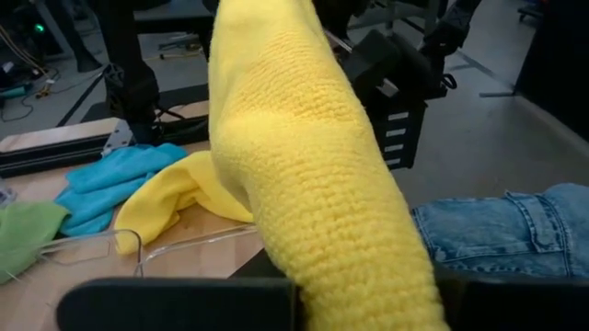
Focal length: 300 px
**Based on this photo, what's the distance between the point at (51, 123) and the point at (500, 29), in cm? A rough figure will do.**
447 cm

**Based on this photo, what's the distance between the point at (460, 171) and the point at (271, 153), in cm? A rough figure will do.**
180 cm

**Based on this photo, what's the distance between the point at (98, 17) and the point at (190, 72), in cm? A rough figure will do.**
287 cm

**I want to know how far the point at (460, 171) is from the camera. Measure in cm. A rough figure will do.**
163 cm

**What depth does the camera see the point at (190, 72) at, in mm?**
3072 mm

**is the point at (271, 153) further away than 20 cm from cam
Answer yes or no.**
No

